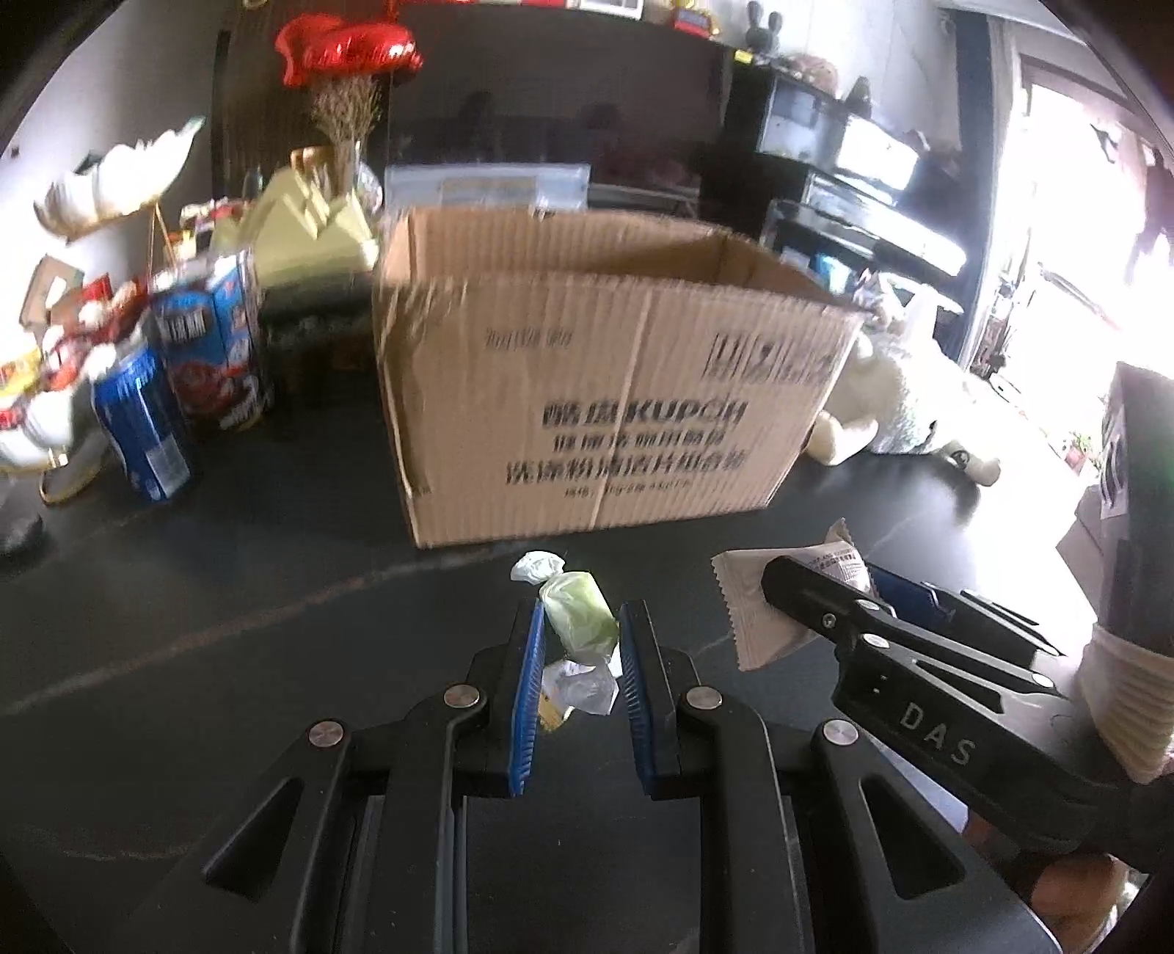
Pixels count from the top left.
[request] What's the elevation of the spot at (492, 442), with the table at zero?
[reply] roughly 7.5 cm
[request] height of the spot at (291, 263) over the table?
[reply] roughly 9.9 cm
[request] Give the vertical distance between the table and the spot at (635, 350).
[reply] roughly 12.0 cm
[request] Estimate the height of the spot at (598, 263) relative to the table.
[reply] roughly 11.5 cm
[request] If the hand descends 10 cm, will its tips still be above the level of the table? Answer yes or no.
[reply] no
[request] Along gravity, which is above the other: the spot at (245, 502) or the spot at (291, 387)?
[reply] the spot at (291, 387)
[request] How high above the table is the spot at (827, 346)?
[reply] roughly 13.2 cm
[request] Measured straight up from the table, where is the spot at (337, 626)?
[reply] roughly 0.0 cm
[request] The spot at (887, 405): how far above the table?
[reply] roughly 5.4 cm
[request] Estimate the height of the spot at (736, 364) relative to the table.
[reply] roughly 11.6 cm
